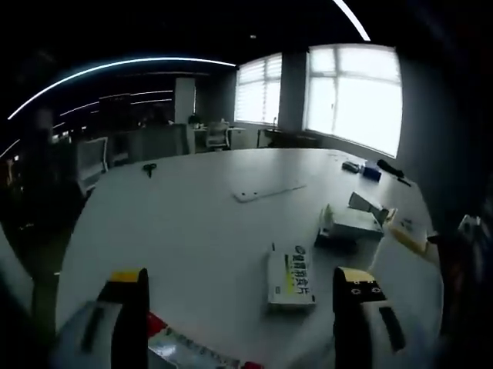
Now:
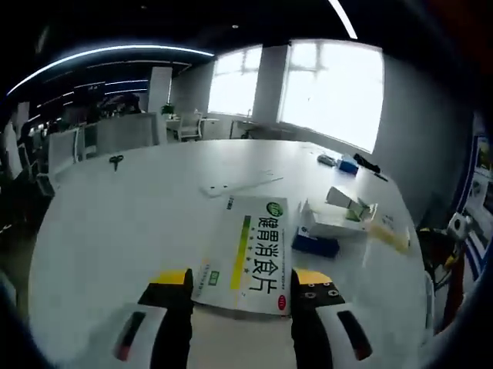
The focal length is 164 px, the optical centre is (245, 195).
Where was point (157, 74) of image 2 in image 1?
[181, 84]
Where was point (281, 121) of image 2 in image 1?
[306, 129]
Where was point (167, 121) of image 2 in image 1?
[194, 130]
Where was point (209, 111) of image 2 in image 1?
[235, 120]
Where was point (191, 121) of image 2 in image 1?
[218, 131]
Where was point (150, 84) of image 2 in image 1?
[175, 94]
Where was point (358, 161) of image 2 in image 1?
[382, 167]
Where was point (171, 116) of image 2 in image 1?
[198, 126]
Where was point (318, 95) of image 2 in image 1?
[340, 101]
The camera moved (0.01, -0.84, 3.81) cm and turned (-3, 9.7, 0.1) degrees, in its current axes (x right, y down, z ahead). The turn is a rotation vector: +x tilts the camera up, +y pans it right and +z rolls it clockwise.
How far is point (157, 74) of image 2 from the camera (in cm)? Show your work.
In image 1: (181, 84)
Lens distortion: too large to triangulate
Estimated depth ≈ 365.9 cm
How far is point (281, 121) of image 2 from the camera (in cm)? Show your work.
In image 1: (306, 129)
Lens distortion: too large to triangulate
Estimated depth ≈ 273.1 cm
